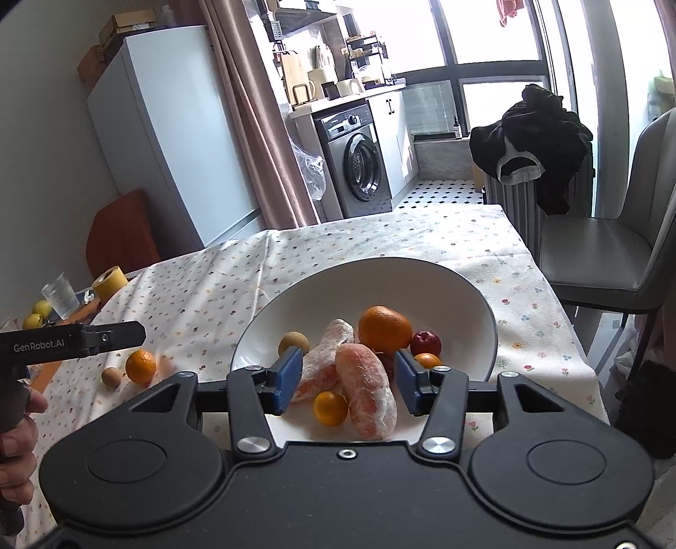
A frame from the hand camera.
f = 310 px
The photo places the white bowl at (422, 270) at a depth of 28.1 centimetres.
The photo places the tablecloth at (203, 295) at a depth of 41.6 centimetres.
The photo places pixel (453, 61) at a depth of 200.4 centimetres.
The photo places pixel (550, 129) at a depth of 77.3 centimetres.
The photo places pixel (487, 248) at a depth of 34.1 centimetres.
